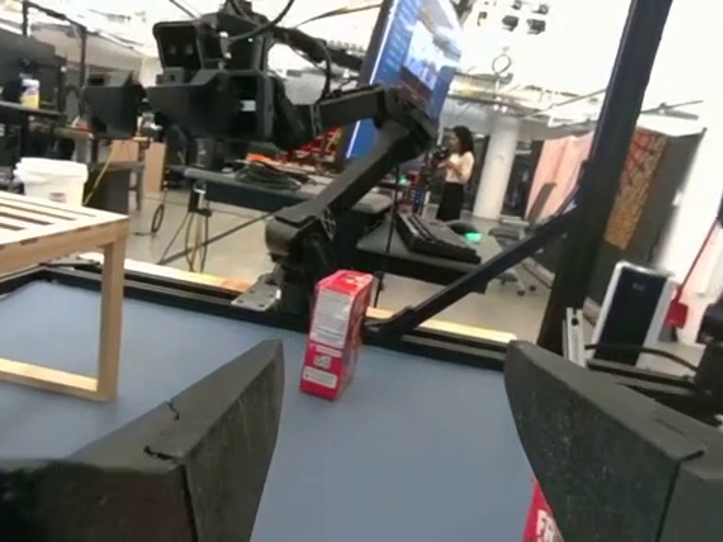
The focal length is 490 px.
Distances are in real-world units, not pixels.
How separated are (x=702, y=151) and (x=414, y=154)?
4.146 meters

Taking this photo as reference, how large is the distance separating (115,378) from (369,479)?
24.6 centimetres

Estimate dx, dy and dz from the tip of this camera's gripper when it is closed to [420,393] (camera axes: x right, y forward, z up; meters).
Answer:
(0.060, 0.449, -0.120)

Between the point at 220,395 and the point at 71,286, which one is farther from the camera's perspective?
the point at 71,286

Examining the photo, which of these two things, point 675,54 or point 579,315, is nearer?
point 579,315

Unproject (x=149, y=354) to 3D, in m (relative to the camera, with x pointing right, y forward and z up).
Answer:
(-0.233, 0.529, -0.092)

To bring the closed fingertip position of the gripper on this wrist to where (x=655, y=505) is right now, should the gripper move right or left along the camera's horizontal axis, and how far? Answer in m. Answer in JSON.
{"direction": "right", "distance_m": 0.029}

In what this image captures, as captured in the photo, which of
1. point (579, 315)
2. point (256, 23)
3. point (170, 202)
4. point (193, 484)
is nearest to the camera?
point (193, 484)

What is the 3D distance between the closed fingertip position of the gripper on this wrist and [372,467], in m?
0.336

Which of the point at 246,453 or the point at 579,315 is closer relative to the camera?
the point at 246,453

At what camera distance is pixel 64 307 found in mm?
605

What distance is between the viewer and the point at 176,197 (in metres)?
5.204

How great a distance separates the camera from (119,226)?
0.395 meters

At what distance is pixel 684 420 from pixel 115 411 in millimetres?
446

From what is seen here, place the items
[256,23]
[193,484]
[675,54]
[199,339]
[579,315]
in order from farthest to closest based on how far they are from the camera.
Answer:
[675,54]
[579,315]
[199,339]
[256,23]
[193,484]

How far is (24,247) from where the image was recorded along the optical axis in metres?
0.293

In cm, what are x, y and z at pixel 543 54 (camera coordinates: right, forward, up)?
(160.2, 434.2, 191.2)

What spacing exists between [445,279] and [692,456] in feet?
3.270

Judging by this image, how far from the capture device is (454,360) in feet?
2.189

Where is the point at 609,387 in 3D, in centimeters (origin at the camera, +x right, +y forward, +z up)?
(4.1, 8.1, -1.9)

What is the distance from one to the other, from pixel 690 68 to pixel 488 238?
3575mm

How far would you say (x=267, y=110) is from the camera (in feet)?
1.436

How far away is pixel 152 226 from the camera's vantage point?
174.68 inches

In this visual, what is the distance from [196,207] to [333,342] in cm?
83.7

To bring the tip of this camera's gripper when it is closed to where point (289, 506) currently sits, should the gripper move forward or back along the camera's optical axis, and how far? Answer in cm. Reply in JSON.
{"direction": "forward", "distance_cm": 23.9}

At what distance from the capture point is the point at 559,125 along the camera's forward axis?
438.7cm

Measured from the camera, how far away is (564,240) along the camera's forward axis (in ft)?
2.062
